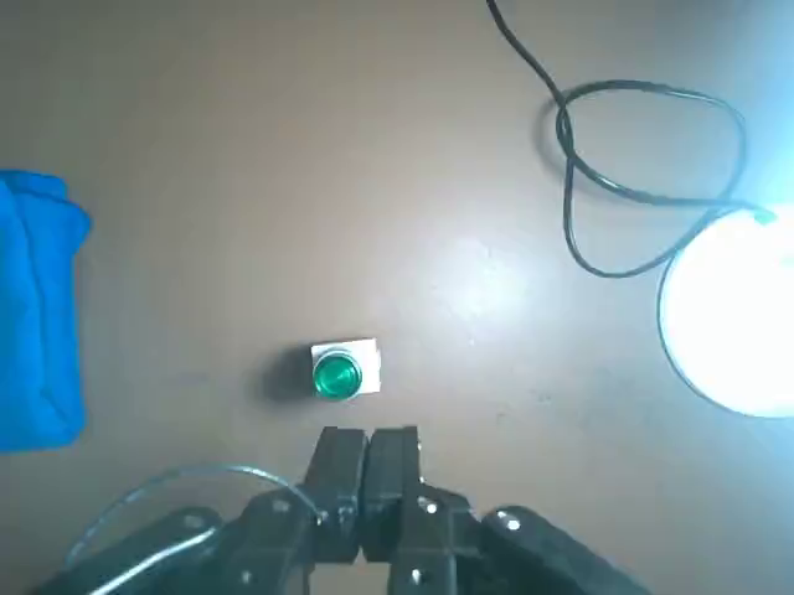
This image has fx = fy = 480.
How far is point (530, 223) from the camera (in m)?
0.318
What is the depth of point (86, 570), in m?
0.079
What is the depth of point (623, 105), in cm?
31.7
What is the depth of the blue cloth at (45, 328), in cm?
30.6
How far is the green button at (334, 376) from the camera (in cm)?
24.5
